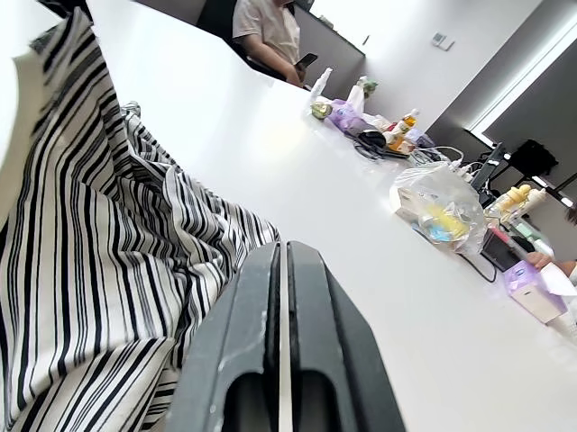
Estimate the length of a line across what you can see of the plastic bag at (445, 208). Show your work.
Real size ≈ 27.0 cm
Edge pixels: (406, 170), (482, 245)
Size in the image = √((482 - 406)² + (245 - 170)²) = 107 px
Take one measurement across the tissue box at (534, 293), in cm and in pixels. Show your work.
Real size ≈ 7.0 cm
Edge pixels: (521, 305), (544, 284)
Size in the image = √((544 - 521)² + (305 - 284)²) = 31 px
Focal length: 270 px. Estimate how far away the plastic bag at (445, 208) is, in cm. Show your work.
Depth = focal length · real size / size in the image = 270 · 27.0 / 107 = 68.1 cm
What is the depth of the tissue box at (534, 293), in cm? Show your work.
Depth = focal length · real size / size in the image = 270 · 7.0 / 31 = 61.0 cm
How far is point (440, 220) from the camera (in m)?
0.67
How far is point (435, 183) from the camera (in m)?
0.64
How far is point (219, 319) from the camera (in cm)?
6.3
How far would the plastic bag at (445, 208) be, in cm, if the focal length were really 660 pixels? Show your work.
Depth = focal length · real size / size in the image = 660 · 27.0 / 107 = 166.5 cm
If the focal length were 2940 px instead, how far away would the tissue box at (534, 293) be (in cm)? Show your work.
Depth = focal length · real size / size in the image = 2940 · 7.0 / 31 = 663.9 cm
